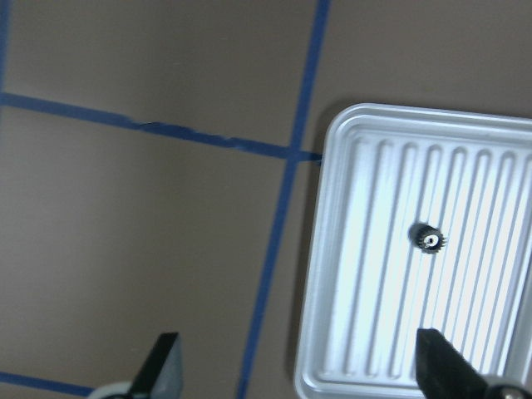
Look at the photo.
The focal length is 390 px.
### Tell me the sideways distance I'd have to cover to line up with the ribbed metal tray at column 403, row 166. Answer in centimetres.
Right 10 cm.

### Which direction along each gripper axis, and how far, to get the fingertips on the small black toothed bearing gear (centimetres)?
Right 12 cm / up 1 cm / forward 16 cm.

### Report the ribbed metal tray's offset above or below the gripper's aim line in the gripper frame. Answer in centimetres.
Up 7 cm.

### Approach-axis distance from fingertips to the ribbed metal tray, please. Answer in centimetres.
About 16 cm.

